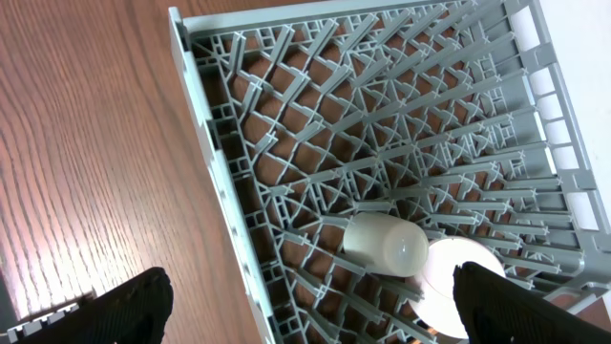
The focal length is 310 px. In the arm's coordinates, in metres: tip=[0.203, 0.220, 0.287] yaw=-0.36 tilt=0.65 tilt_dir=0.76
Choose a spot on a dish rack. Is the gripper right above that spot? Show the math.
Dish rack: at (383, 105)
Where the gripper would land: (232, 230)
Offset right in the image ≈ 0.209 m
Offset up in the image ≈ 0.173 m
Image right, in the arm's axes = (cos(yaw), sin(yaw)) = (cos(-0.36), sin(-0.36)) = (0.936, -0.352)
Image up, in the arm's axes = (-sin(yaw), cos(yaw)) = (0.352, 0.936)
Move = offset right * image right + offset up * image up = 0.209 * (0.936, -0.352) + 0.173 * (0.352, 0.936) = (0.257, 0.088) m
Goal = tip + move = (0.203, 0.220) + (0.257, 0.088) = (0.460, 0.308) m
Length of the move = sqrt(0.257^2 + 0.088^2) = 0.272 m
Lined up (within 0.02 m)? 0.272 >= 0.02, so no
